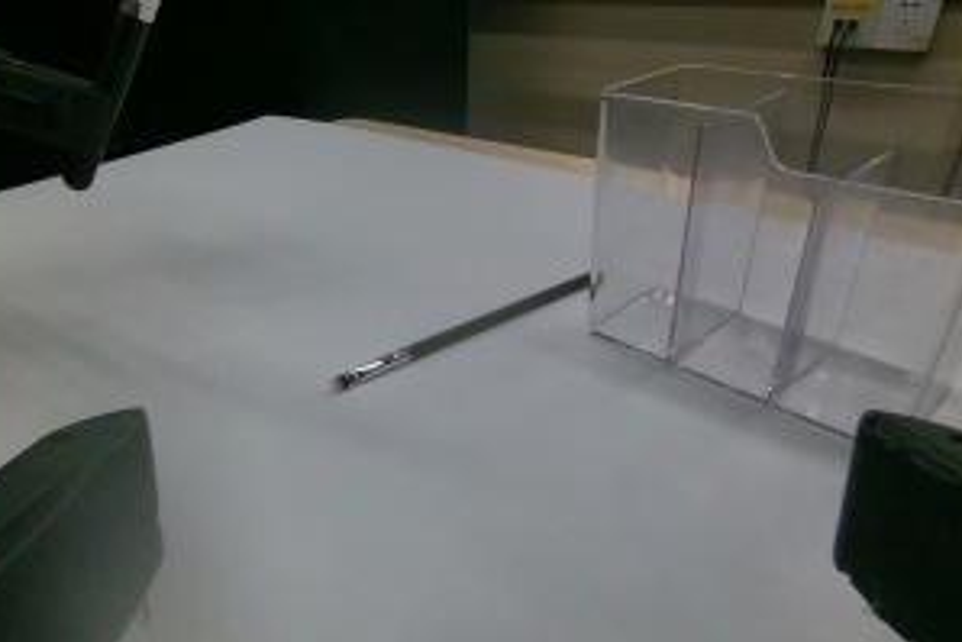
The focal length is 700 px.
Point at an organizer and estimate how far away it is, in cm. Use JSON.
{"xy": [811, 201], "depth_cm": 21.1}
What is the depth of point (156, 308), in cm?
35.6
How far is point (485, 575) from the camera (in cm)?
20.1
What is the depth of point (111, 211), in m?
0.486
